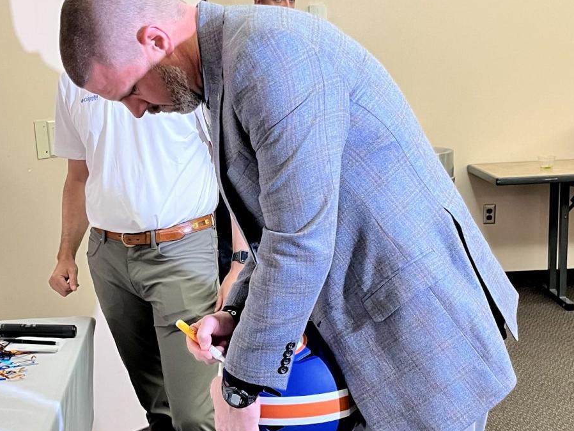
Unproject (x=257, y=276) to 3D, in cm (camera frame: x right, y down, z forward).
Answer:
(-5, 9, 105)

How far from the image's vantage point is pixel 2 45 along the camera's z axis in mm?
2121

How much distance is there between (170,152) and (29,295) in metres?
0.80

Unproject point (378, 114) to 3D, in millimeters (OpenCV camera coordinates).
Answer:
(141, -154, 1051)

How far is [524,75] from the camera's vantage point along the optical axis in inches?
159

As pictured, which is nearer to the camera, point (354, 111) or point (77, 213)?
point (354, 111)

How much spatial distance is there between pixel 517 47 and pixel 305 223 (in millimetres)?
3449

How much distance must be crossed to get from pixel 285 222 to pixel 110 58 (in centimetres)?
37

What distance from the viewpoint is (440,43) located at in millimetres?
3999

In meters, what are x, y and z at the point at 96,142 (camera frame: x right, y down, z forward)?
(-0.53, -0.20, 1.91)

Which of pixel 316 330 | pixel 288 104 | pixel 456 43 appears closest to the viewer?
pixel 288 104

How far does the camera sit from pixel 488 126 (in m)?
4.11

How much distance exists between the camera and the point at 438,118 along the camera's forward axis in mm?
4095

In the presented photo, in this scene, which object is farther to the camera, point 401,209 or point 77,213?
point 77,213

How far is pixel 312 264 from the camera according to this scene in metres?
1.00

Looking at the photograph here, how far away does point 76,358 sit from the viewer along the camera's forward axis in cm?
151

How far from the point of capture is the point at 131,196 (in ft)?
6.12

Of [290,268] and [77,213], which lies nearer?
[290,268]

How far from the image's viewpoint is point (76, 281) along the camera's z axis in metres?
2.00

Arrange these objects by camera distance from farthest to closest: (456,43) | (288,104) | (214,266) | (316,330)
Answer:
(456,43)
(214,266)
(316,330)
(288,104)

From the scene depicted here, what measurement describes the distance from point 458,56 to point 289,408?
3291 mm

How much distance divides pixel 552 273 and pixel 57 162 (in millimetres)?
2920

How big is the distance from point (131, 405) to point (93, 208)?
3.07ft
